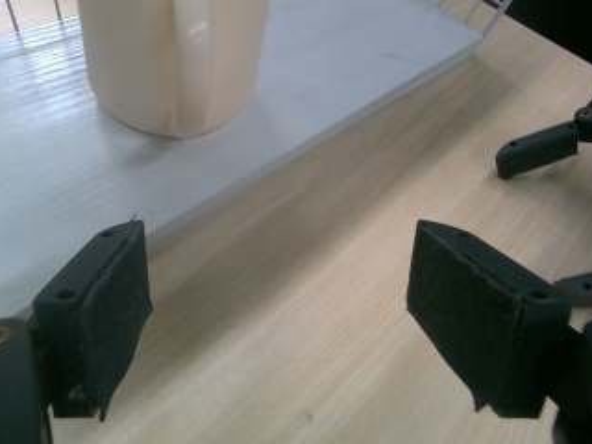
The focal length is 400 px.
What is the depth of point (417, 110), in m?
0.270
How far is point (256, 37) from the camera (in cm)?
17.6
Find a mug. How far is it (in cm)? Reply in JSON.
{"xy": [185, 82], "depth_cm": 14.2}
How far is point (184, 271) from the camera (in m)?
0.178
